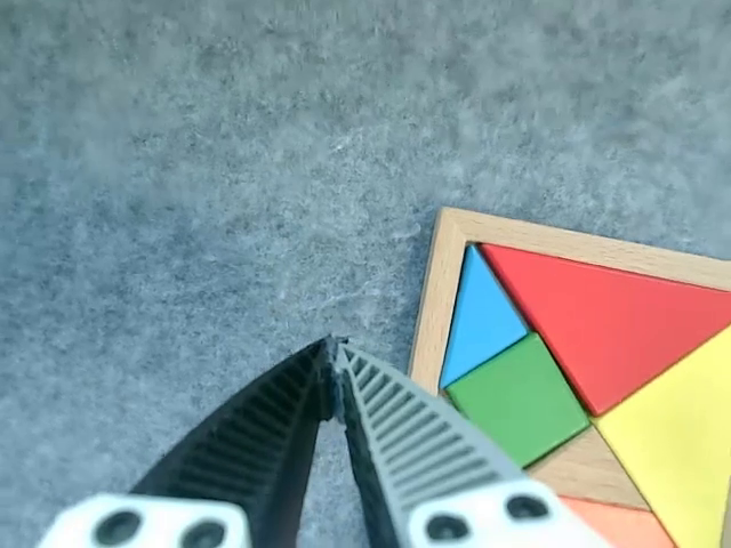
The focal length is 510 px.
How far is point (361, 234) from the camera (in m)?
0.177
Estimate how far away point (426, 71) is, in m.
0.179
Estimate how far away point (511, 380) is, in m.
0.168
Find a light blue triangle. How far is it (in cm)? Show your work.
Pixel: (481, 320)
Edge pixels: (454, 315), (528, 329)
Apparent span = √((528 − 454)² + (329 − 315)²) = 75 px
Physical span ≈ 2.5 cm
Distance = focal length × physical span ÷ apparent span = 510 × 2.5 ÷ 75 = 17.0 cm
